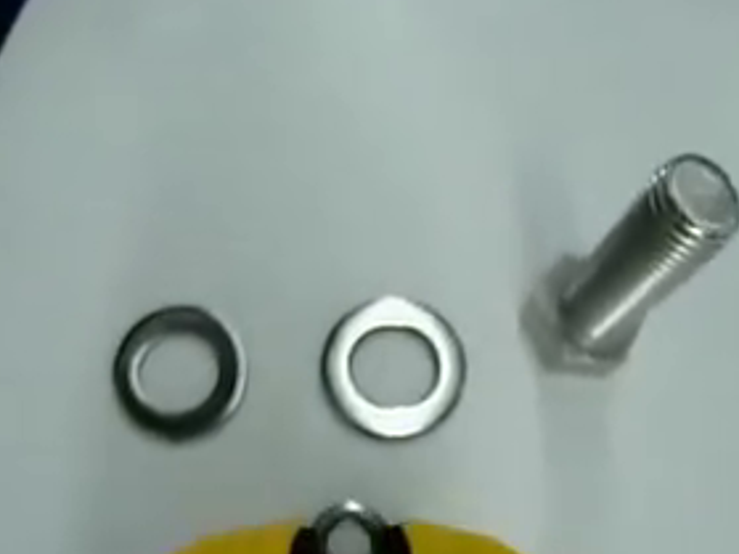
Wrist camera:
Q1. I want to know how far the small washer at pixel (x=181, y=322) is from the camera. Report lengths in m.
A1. 0.145 meters.

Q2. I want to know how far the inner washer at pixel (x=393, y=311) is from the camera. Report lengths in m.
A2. 0.145 meters.

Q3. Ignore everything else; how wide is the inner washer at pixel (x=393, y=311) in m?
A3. 0.036 meters.

